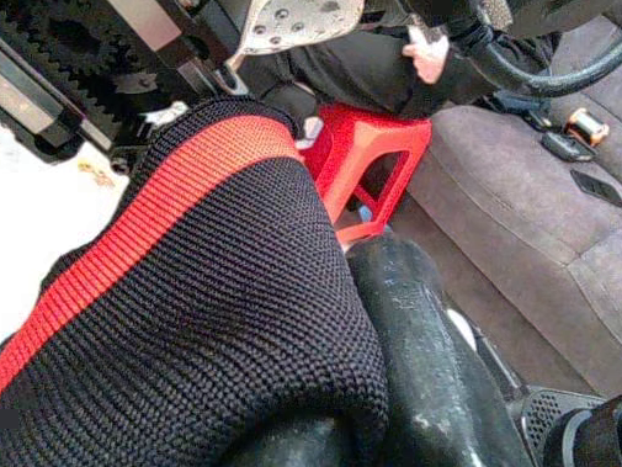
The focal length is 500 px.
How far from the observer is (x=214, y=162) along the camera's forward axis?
0.074m

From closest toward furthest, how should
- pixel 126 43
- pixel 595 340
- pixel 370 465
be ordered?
pixel 370 465
pixel 126 43
pixel 595 340

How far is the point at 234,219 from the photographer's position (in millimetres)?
70

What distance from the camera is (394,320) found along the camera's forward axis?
69mm

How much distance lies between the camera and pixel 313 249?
0.226 ft

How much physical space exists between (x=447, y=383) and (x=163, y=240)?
4.3cm

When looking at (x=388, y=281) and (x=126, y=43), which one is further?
(x=126, y=43)

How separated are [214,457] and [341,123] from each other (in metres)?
1.010

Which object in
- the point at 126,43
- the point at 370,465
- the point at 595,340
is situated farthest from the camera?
the point at 595,340

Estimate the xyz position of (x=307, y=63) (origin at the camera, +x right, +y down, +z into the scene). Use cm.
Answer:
(-0.7, -30.1, 88.4)

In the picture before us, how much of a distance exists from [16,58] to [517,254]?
3.691ft

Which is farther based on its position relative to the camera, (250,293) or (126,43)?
(126,43)

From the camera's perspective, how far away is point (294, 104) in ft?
2.958

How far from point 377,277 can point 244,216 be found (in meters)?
0.023

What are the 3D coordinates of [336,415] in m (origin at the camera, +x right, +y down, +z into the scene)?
(0.003, 0.022, 0.059)

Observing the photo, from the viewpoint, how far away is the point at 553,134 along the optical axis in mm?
1279

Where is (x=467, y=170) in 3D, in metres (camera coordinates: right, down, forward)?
(0.360, -0.145, 1.163)

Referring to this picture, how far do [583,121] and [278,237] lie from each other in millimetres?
1534

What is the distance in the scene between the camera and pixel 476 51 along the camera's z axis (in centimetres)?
13.5

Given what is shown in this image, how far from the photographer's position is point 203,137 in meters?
0.078

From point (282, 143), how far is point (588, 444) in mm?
208

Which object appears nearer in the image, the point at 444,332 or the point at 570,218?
the point at 444,332

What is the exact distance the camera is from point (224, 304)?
0.065 metres
